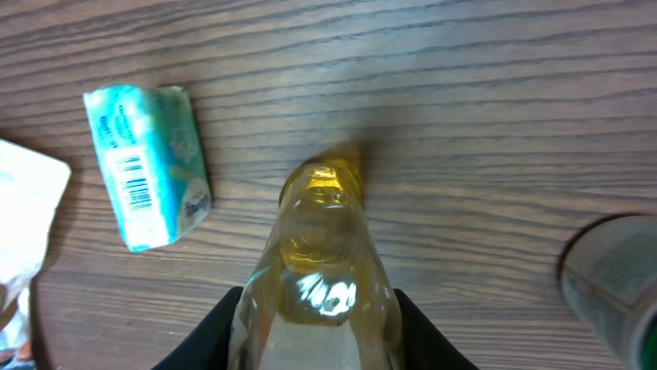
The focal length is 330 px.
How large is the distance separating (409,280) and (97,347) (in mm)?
239

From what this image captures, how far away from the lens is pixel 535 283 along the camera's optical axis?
0.190 metres

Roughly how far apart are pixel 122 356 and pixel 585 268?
0.308 meters

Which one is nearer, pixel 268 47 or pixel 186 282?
pixel 268 47

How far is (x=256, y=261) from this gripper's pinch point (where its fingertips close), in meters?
0.125

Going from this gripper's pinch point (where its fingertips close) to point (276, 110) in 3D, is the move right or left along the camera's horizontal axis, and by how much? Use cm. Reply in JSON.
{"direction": "left", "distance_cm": 2.7}

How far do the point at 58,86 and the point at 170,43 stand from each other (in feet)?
0.261

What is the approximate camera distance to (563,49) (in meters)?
0.158

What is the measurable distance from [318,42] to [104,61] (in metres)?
0.125

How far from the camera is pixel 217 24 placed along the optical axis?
17.6cm

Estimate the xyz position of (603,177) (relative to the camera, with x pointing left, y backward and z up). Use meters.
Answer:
(-0.143, -0.170, 0.003)

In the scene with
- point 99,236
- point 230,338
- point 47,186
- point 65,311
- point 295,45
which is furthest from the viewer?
point 65,311

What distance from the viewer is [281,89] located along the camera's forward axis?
18.1cm

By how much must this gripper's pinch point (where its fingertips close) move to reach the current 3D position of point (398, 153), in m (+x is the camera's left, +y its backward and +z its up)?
(-0.040, -0.086, 0.051)

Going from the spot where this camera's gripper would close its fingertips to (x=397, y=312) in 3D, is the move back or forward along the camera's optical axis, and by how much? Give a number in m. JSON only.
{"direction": "back", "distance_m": 0.018}

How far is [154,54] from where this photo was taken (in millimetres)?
185

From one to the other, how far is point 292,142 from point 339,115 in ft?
0.100

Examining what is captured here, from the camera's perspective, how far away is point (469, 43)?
0.162m

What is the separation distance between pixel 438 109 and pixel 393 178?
0.043m

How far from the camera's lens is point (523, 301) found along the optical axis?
0.194 metres

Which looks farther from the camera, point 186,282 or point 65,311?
point 65,311

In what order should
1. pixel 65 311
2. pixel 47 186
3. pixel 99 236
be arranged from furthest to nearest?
pixel 65 311, pixel 99 236, pixel 47 186

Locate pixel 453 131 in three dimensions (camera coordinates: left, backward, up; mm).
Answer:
(-67, -174, 27)

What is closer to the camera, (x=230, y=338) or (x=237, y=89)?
(x=230, y=338)

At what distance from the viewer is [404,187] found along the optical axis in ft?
0.609

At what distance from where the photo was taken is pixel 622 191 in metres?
0.171

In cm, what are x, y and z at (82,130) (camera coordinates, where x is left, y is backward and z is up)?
(15.0, -20.3, 3.3)
